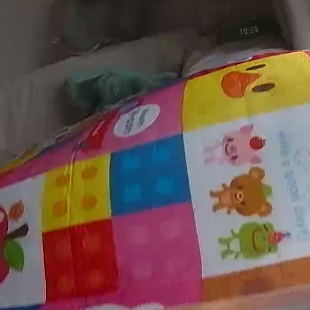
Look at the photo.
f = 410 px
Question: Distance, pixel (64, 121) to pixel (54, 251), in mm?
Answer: About 738 mm apart.

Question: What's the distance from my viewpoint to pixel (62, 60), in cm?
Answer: Approximately 130.8 cm.

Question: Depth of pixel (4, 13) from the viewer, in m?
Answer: I'd say 1.377 m.

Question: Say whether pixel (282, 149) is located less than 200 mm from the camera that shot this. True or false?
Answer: false

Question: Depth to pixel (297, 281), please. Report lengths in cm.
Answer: Pixel (297, 281) sits about 38.4 cm away.

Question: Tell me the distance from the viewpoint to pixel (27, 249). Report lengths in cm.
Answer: The depth is 52.0 cm.

